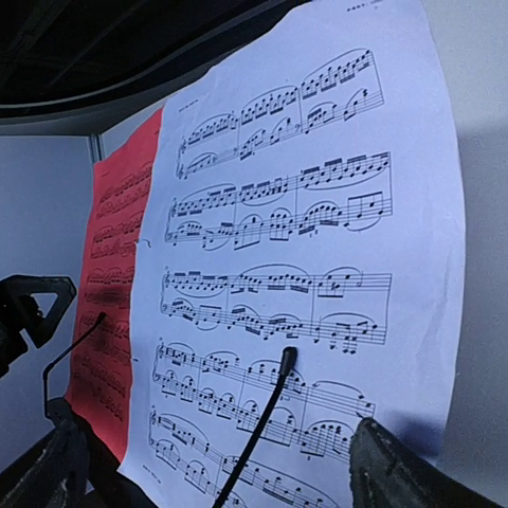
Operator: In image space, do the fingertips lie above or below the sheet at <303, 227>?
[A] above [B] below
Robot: [B] below
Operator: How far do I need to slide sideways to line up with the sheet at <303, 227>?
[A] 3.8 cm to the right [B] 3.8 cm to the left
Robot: [A] 3.8 cm to the right
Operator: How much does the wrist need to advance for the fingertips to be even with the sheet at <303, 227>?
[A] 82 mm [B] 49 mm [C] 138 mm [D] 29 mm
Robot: [A] 82 mm
